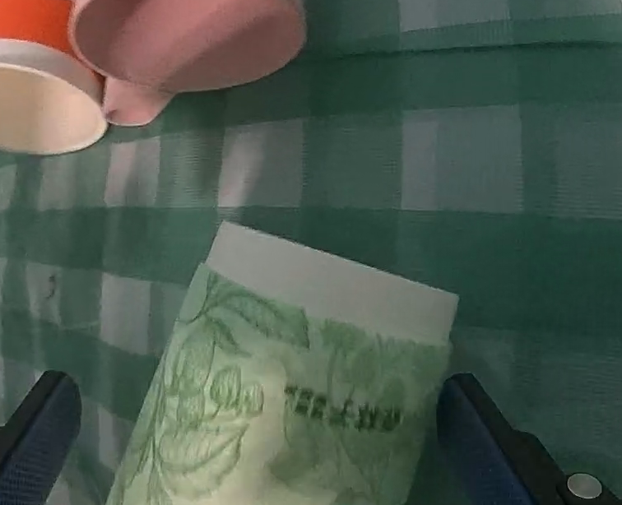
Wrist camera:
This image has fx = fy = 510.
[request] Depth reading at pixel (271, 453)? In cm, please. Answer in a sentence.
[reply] In this image, the depth of pixel (271, 453) is roughly 8.8 cm.
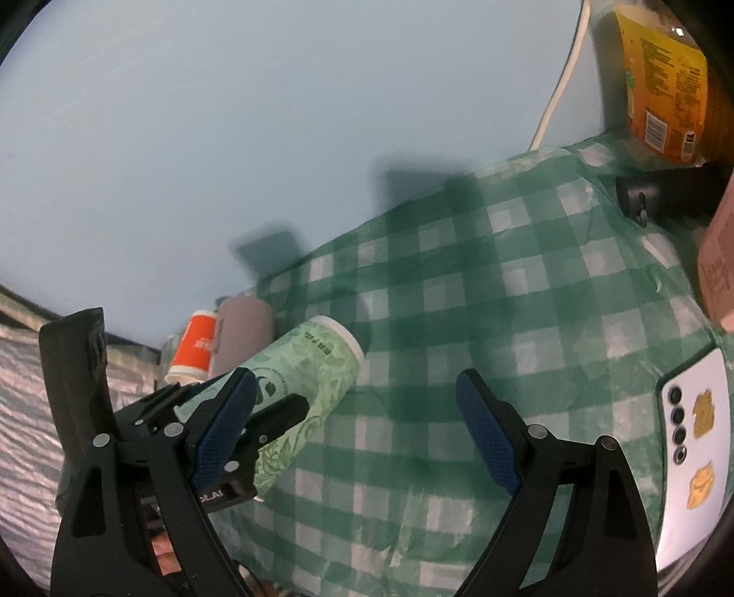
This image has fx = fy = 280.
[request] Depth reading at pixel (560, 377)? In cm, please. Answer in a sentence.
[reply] In this image, the depth of pixel (560, 377) is roughly 14.7 cm.
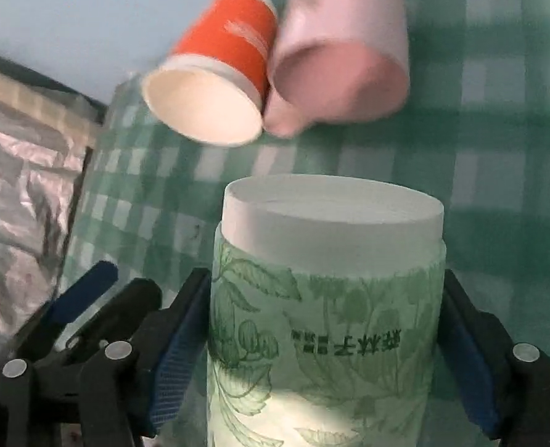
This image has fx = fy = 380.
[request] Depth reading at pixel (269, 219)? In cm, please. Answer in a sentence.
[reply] In this image, the depth of pixel (269, 219) is roughly 8.1 cm.
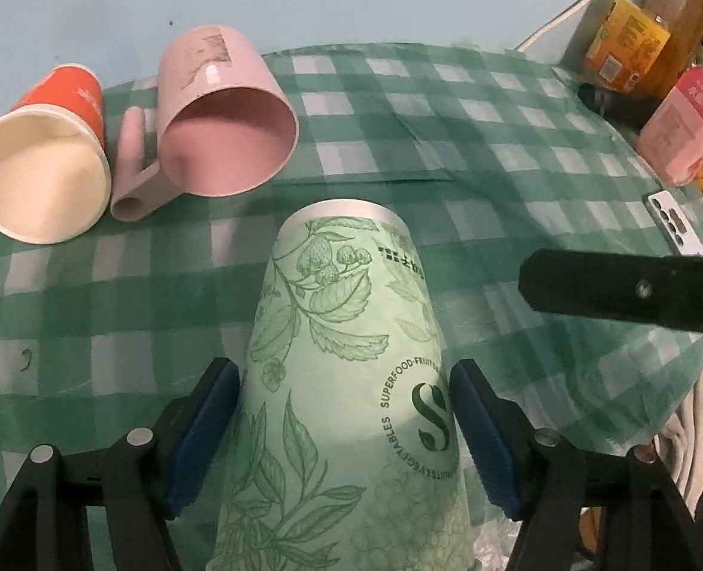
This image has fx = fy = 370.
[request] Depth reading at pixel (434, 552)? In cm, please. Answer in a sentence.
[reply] In this image, the depth of pixel (434, 552) is roughly 7.4 cm.
